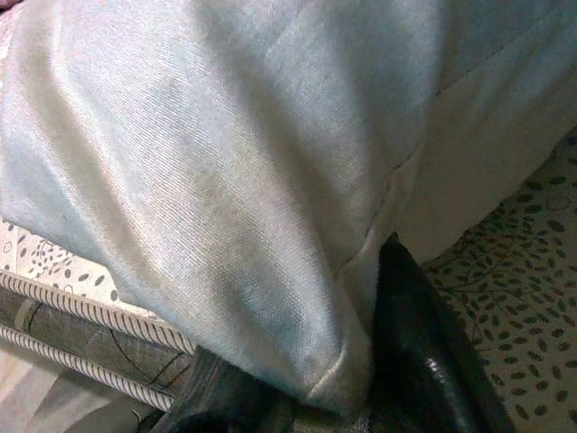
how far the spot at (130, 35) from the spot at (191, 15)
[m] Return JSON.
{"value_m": 0.014}

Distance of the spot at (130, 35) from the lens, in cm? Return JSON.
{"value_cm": 6.9}

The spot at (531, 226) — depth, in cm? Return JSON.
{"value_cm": 18.6}

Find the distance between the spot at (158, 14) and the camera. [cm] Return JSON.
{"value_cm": 6.7}

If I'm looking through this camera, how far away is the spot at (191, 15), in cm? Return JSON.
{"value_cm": 6.3}

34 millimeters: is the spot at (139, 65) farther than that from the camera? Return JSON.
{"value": true}

